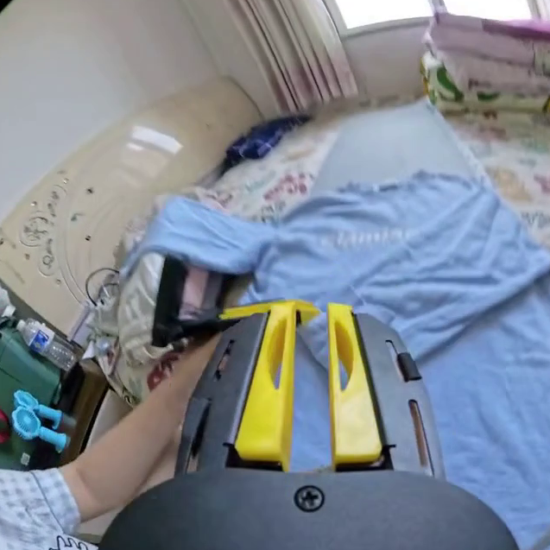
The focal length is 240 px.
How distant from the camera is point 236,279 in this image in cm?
69.7

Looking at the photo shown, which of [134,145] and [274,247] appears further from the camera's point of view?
[134,145]

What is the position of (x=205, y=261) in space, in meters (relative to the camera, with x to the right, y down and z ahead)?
(-0.172, -0.036, 0.593)

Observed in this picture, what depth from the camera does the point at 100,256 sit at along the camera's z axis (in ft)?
3.823

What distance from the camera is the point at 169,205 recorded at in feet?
2.149

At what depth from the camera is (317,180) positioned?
35.46 inches

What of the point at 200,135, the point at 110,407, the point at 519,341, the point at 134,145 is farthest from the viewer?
the point at 200,135

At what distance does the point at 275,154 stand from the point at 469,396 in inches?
62.95

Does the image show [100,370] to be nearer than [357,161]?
Yes

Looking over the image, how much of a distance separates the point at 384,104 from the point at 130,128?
1.795 metres

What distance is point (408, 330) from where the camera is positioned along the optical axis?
0.329 meters

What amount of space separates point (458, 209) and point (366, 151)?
0.597m

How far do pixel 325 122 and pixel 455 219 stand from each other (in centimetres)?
163.5

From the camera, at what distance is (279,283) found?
1.866 ft

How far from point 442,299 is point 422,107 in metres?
1.525

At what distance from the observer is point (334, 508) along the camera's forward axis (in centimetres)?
3.4

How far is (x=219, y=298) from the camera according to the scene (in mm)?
661

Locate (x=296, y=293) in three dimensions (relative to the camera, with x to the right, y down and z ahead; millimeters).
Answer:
(46, 40, 515)

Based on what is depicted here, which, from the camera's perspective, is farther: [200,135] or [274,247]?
[200,135]

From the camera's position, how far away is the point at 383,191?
2.088ft

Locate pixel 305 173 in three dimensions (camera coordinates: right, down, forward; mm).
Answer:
(122, -445, 1026)

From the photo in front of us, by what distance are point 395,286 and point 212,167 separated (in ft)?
5.784

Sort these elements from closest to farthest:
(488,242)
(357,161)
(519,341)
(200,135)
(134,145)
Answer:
(519,341) → (488,242) → (357,161) → (134,145) → (200,135)
